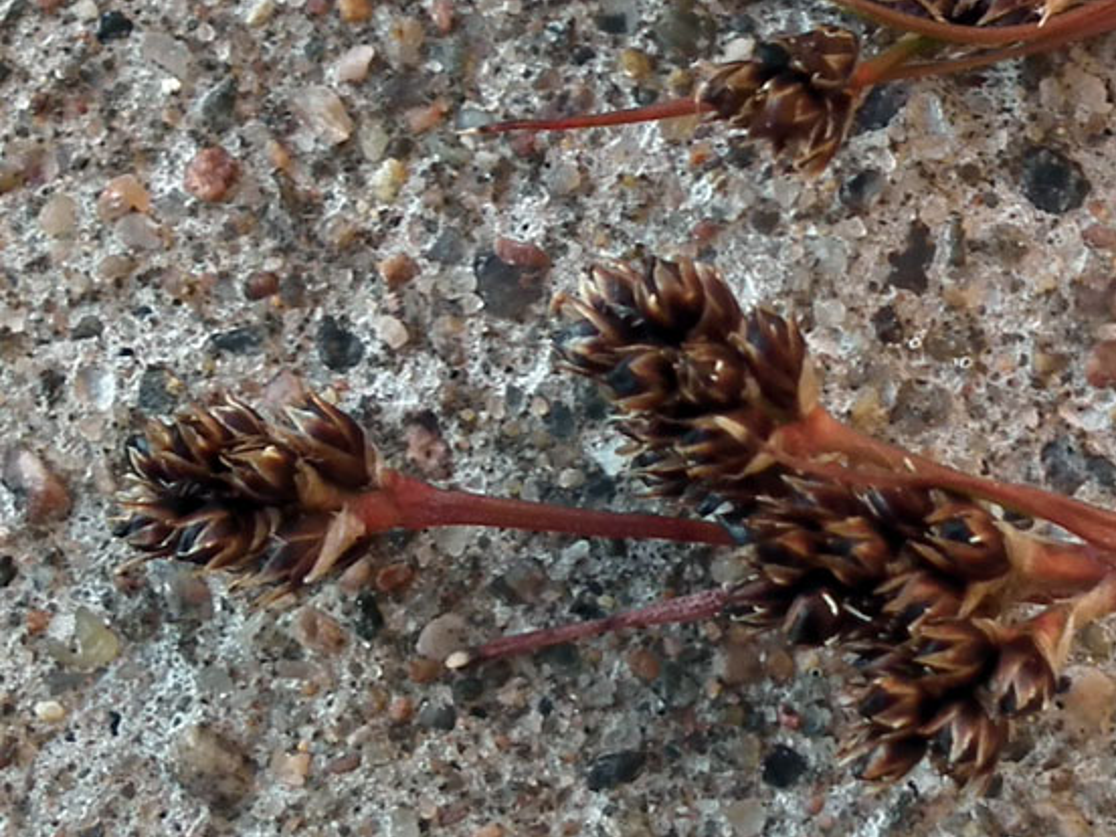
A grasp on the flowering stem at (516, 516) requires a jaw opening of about 1 millimetre.
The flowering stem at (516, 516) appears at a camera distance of 106 millimetres.
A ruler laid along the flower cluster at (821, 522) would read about 22 millimetres.
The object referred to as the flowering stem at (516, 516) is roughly 14 millimetres long.
